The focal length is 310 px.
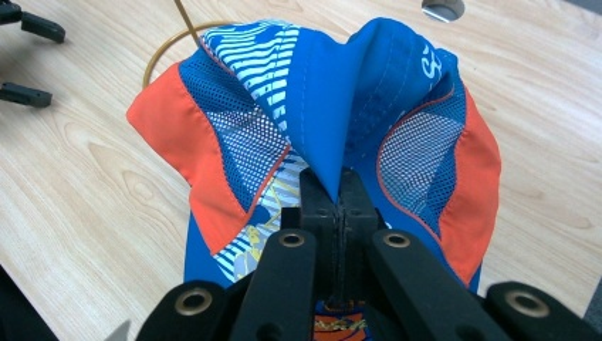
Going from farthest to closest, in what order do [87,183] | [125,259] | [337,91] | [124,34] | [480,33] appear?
[124,34] > [480,33] > [87,183] > [125,259] > [337,91]

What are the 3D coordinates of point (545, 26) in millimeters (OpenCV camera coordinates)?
(278, -163, 347)

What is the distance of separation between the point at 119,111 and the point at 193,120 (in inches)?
10.01

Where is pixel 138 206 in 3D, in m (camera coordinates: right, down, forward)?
(-0.154, 0.035, 0.293)

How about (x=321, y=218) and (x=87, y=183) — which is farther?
(x=87, y=183)

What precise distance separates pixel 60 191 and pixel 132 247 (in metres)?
0.10

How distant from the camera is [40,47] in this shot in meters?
0.38

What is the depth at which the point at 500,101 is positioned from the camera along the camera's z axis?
315 mm

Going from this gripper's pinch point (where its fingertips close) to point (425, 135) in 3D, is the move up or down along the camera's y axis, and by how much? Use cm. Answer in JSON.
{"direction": "up", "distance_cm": 2.1}

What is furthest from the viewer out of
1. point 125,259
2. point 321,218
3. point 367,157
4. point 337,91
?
point 125,259

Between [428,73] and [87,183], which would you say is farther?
[87,183]

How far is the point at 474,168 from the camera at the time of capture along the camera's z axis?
13.4 cm

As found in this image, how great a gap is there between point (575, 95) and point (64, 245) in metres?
0.52

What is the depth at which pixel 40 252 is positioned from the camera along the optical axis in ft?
0.93

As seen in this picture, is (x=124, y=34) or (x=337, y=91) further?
(x=124, y=34)

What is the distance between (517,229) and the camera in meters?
0.27

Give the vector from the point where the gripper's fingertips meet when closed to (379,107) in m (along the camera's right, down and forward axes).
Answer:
(0.022, -0.031, 0.007)

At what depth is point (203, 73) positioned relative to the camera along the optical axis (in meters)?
0.13

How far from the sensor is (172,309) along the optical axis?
0.05 meters

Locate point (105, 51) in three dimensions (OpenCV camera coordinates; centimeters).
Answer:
(-23.7, -14.4, 37.3)

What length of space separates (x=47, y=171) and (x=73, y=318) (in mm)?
152

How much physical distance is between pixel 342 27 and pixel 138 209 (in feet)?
0.98

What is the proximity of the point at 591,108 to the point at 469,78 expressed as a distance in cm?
11.7

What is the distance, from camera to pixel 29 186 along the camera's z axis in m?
0.31

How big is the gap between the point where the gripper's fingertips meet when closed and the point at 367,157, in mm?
31

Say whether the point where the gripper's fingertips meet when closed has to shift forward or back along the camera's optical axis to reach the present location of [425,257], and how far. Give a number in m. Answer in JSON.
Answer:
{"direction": "back", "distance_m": 0.048}

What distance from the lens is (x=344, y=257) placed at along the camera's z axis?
3.20 inches
